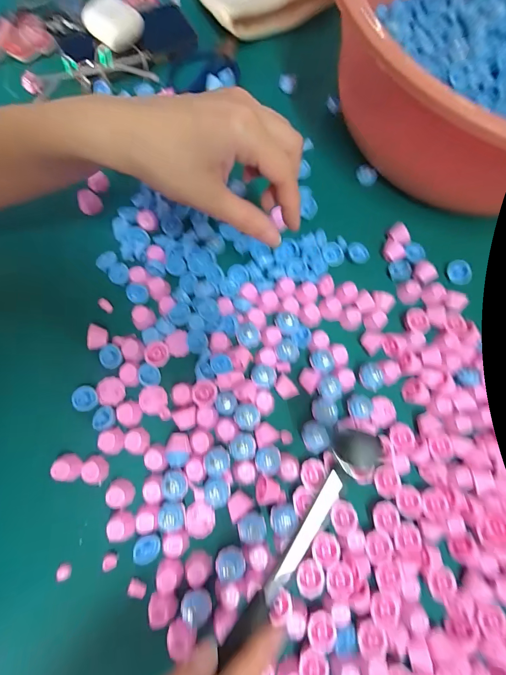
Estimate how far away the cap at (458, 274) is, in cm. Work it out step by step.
Opposite edges: (445, 272), (472, 272)
True span: about 2.6 cm
Span in the image = 472 - 445 = 27 px
Focal length: about 320 px
Distance from the camera = focal length * true span / span in the image = 320 * 2.6 / 27 = 30.8 cm
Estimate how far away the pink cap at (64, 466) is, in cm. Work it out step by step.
Opposite edges: (50, 468), (81, 468)
True span: about 2.5 cm
Span in the image = 81 - 50 = 31 px
Distance from the camera = focal length * true span / span in the image = 320 * 2.5 / 31 = 25.8 cm
